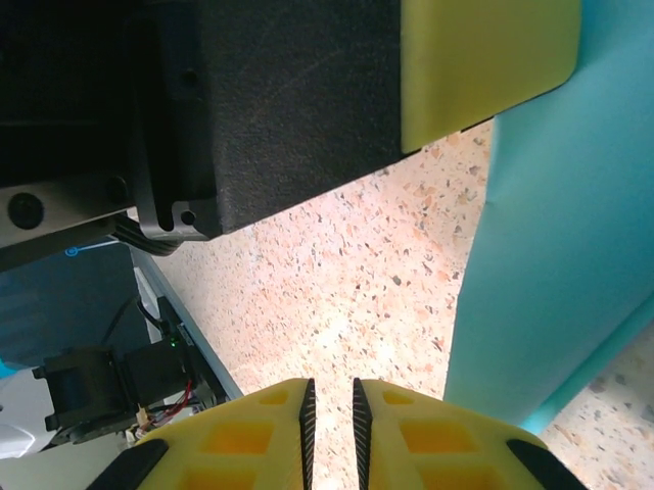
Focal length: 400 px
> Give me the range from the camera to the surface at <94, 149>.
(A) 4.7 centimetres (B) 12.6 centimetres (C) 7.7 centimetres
(C)
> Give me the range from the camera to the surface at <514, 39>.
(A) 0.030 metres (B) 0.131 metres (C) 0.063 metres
(C)
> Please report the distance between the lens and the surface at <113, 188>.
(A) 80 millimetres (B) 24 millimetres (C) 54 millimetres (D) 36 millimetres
(A)
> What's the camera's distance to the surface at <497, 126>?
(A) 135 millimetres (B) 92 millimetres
(B)
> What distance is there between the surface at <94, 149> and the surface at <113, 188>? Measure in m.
0.008 metres.
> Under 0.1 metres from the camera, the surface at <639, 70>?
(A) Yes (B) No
(A)
